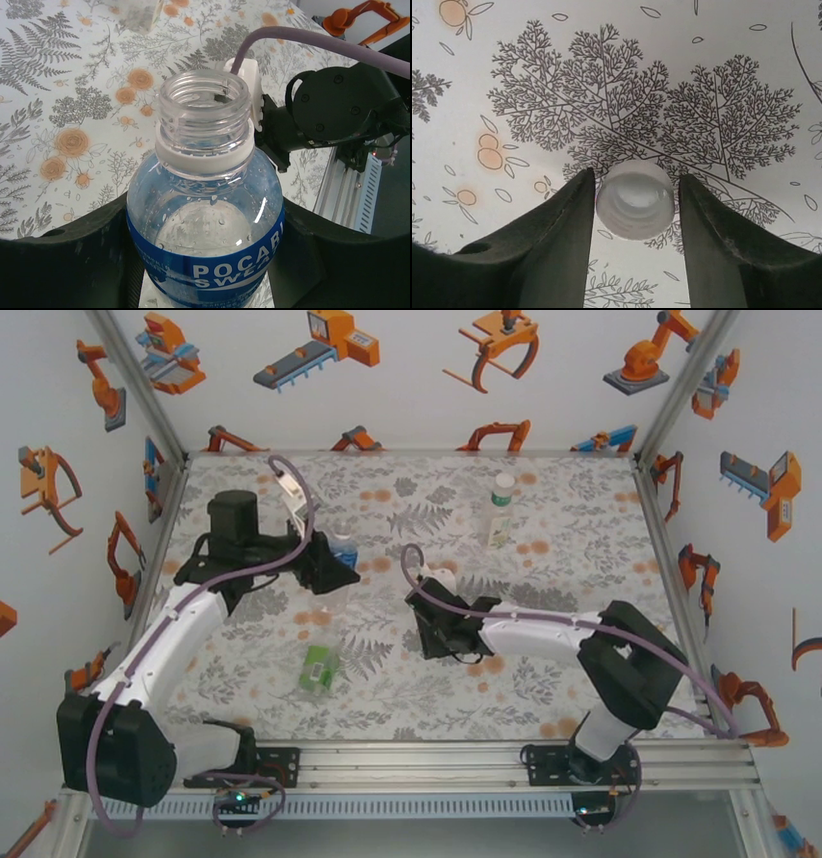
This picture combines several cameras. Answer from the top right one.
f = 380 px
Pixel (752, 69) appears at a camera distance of 134 millimeters.
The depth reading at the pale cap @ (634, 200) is 155 millimeters.
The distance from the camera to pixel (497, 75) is 150 millimeters.
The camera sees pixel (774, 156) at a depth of 146 millimeters.
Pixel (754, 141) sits 145 millimeters from the camera.
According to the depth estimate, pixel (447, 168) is 171 millimeters from the camera.
